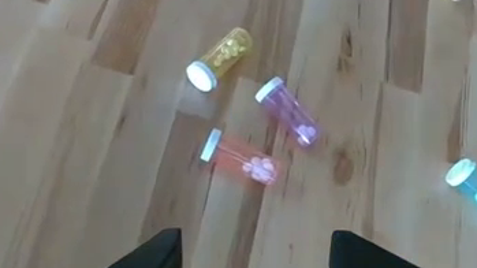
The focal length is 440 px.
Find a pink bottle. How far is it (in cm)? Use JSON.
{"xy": [231, 155], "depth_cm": 37.0}
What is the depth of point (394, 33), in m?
0.44
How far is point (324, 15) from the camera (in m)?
0.43
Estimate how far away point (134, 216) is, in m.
0.34
